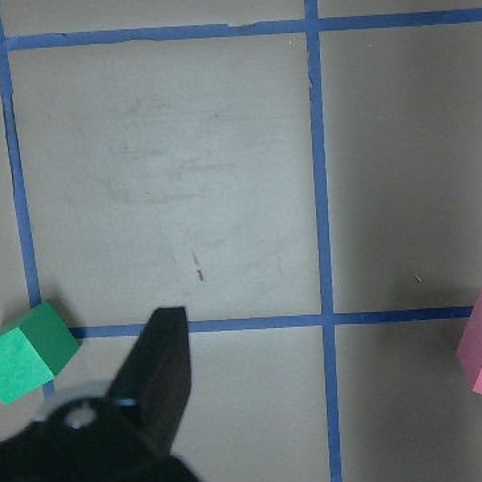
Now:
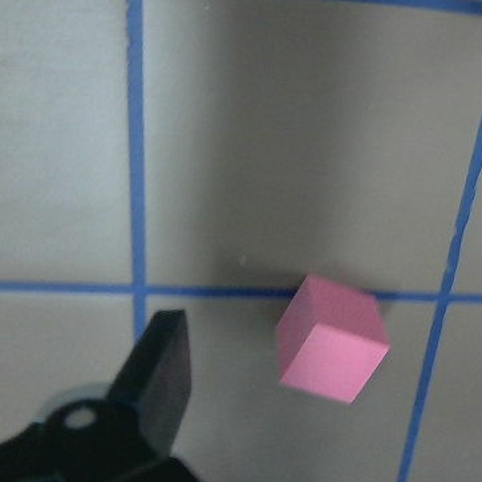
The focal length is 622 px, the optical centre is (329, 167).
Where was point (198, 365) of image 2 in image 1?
[390, 397]
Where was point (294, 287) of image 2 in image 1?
[471, 304]
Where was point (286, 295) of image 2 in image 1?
[464, 313]
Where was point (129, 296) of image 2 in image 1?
[319, 326]
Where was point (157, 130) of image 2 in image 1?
[337, 158]
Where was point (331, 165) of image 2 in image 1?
out of view
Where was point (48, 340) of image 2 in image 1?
[251, 379]
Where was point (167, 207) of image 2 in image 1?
[350, 230]
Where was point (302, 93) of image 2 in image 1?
[456, 109]
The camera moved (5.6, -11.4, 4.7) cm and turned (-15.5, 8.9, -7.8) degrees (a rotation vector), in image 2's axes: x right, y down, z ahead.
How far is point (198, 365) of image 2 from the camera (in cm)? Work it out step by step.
In image 1: (390, 397)
Lens distortion: small
Without the rotation = (390, 397) rotated by (15.5, -8.9, 7.8) degrees = (273, 219)
Shift in y = 219 − 365 = -146 px
Pixels from centre = 219 − 167 = 52 px
Depth = (focal length × move down − pixels from centre × move ahead) ÷ shift = (622 × (-11.4) − 52 × 4.7) ÷ (-146) = (-7090.8 − 244.4) ÷ (-146) = -7335.2 ÷ (-146) = 50.2 cm
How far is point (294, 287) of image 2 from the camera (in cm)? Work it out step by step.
In image 1: (471, 304)
Lens distortion: small
Without the rotation = (471, 304) rotated by (15.5, -8.9, 7.8) degrees = (362, 143)
Shift in y = 143 − 287 = -144 px
Pixels from centre = 143 − 167 = -24 px
Depth = (focal length × move down − pixels from centre × move ahead) ÷ shift = (622 × (-11.4) − (-24) × 4.7) ÷ (-144) = (-7090.8 − (-112.8)) ÷ (-144) = -6978 ÷ (-144) = 48.5 cm
